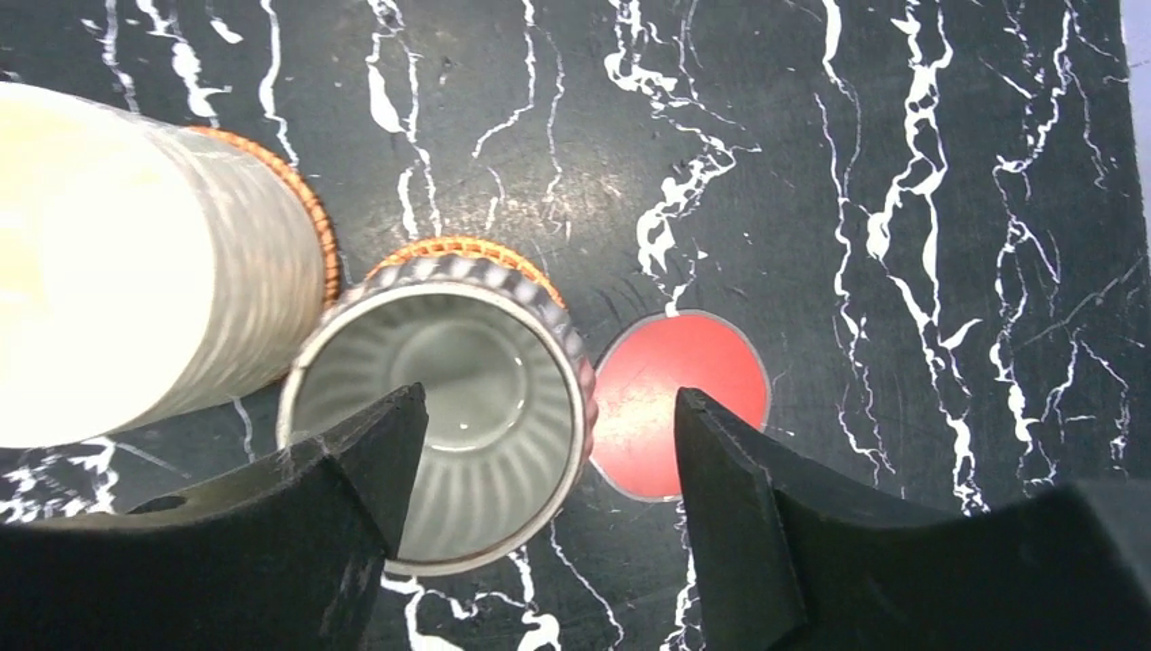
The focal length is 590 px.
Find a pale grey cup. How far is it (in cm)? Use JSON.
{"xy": [449, 324], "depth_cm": 23.6}
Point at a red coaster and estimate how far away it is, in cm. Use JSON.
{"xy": [677, 351], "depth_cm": 26.2}
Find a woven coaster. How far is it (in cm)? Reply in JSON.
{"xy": [329, 277], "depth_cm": 23.4}
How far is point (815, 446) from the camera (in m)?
0.28
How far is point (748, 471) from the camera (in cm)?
8.9
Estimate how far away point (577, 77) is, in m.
0.25
